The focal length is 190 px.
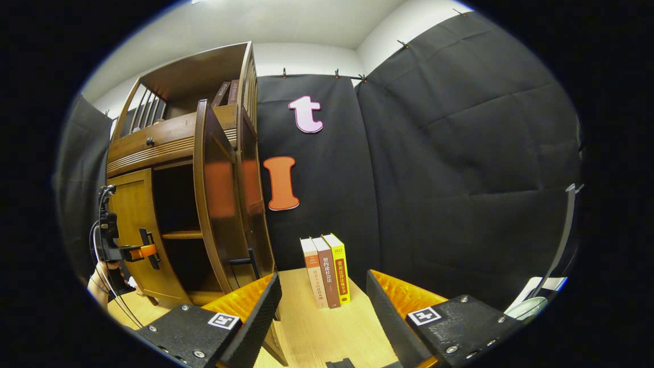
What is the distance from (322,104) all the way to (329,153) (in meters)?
0.418

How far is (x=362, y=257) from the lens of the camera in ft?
3.536

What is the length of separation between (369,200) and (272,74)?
129.6cm

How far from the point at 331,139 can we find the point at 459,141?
0.757m

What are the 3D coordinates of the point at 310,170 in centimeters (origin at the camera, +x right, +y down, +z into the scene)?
(-9.6, -9.2, 106.9)

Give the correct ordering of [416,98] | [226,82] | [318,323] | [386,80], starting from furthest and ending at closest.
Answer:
[386,80]
[416,98]
[226,82]
[318,323]

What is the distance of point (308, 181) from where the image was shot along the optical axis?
1.058 m

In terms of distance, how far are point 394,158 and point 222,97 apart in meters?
0.982

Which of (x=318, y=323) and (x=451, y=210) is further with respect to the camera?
(x=451, y=210)

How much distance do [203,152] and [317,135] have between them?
1.005m

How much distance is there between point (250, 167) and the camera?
1.970 feet

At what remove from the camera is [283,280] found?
800 millimetres

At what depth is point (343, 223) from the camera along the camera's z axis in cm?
107.7

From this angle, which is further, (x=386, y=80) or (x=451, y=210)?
(x=386, y=80)

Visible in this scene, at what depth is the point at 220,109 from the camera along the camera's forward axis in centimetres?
42.4

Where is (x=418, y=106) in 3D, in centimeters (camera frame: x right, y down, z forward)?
(47.5, -45.5, 77.7)

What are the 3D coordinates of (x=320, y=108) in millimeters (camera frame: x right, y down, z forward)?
(-41, -582, 1144)

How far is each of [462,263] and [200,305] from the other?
1.044 metres

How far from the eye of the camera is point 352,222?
1089 mm

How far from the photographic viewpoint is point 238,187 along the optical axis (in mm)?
438

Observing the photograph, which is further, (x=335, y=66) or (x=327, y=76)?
(x=335, y=66)

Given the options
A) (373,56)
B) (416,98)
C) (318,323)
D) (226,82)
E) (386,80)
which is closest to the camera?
(318,323)

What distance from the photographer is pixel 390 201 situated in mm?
1046
